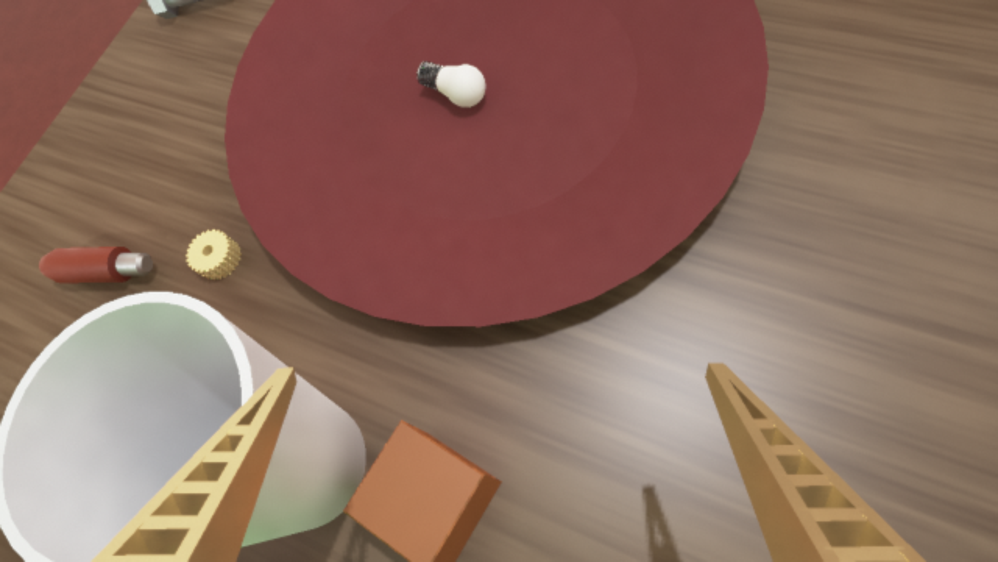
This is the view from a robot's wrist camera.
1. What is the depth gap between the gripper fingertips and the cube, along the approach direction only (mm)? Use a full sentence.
Along the tool axis, the cube sits beyond the tool tip by 24 mm.
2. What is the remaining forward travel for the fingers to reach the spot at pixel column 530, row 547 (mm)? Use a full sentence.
Along the tool axis, the spot at pixel column 530, row 547 sits beyond the tool tip by 28 mm.
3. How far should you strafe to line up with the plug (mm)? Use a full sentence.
With respect to the gripper tips, the lateral displacement of the plug is 192 mm left.
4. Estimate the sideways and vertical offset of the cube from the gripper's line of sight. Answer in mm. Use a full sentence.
You point straight at the cube after moving 26 mm left and 74 mm down.
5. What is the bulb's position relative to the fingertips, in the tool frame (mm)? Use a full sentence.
In the end effector's own frame, reaching the bulb takes a move of 21 mm left, 25 mm up and 180 mm forward.
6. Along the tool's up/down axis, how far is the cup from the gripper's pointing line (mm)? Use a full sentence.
Relative to where the jaws point in the wrist view, the cup is 52 mm down.
